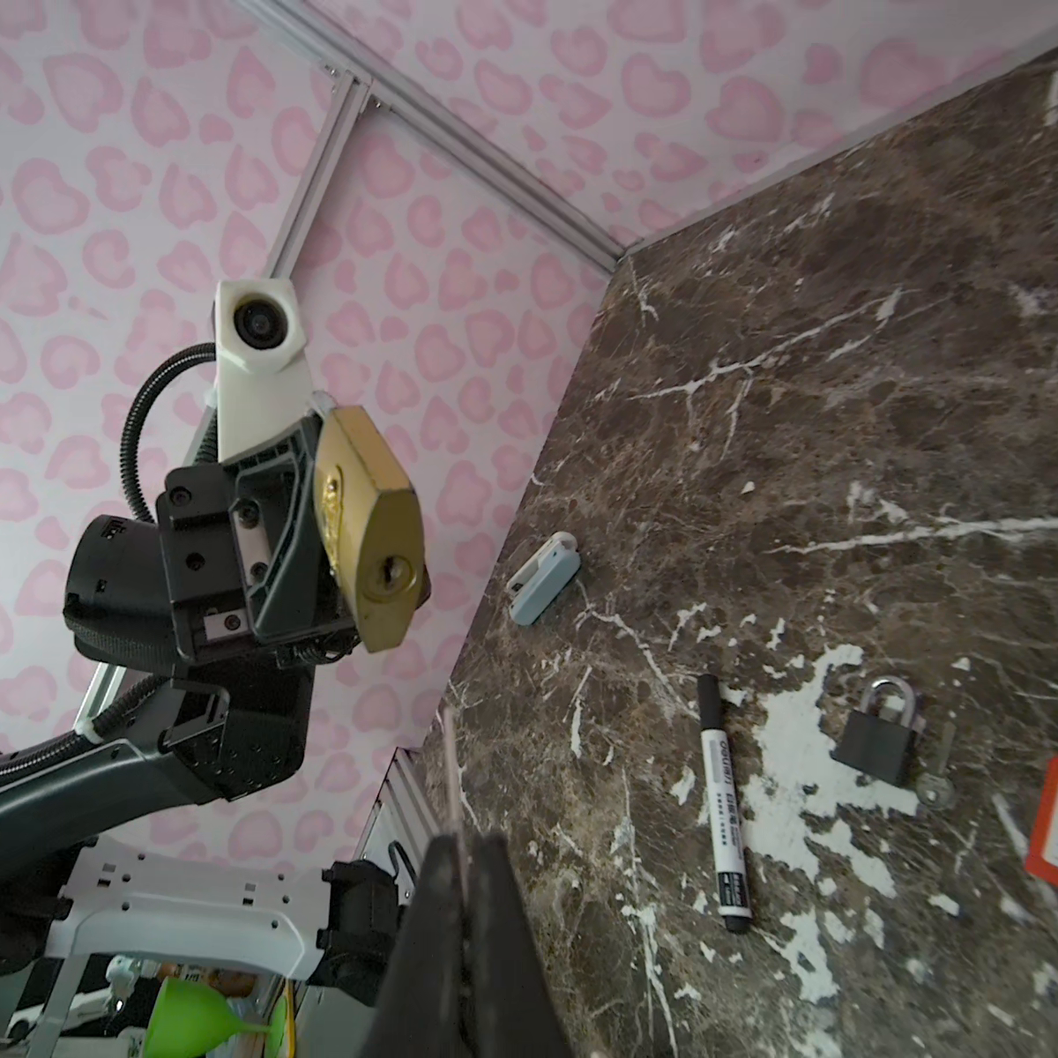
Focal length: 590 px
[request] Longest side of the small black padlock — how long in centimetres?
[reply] Physically, the small black padlock is about 5.0 cm in length.
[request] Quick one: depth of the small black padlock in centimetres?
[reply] The range from the camera to the small black padlock is 30.6 cm.
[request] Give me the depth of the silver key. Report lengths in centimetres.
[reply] The silver key sits 28.7 cm from the camera.
